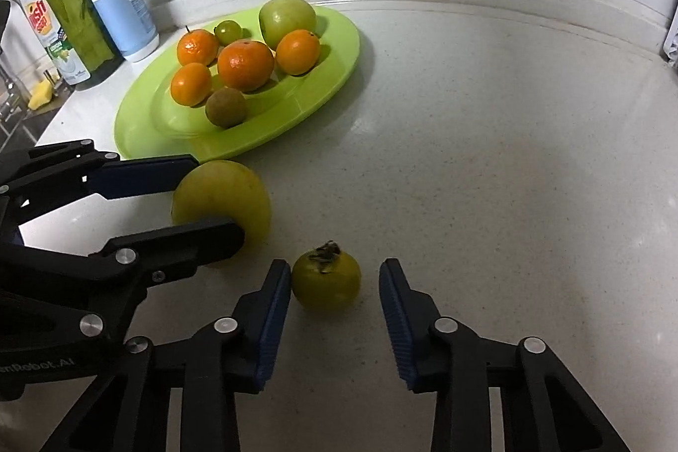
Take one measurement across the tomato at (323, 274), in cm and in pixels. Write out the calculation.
Real size ≈ 2.7 cm
Endpoints: (312, 250), (341, 309)
Size in pixels = √((341 − 312)² + (309 − 250)²) = 66 px
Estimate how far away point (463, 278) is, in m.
0.129
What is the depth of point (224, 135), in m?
0.185
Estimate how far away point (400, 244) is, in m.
0.144
